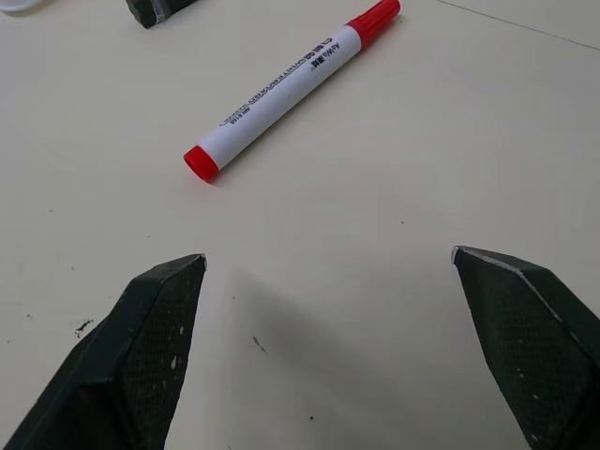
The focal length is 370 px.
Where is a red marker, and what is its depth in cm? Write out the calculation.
Location: (286, 90)
Edge pixels: (284, 72), (305, 97)
Apparent size = sqrt((305 - 284)**2 + (97 - 72)**2) = 33 px
Physical size ~ 1.5 cm
Distance from the camera = focal length * physical size / apparent size = 370 * 1.5 / 33 = 16.8 cm
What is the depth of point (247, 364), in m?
0.118
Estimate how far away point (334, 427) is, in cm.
10.9
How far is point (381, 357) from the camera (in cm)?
11.7
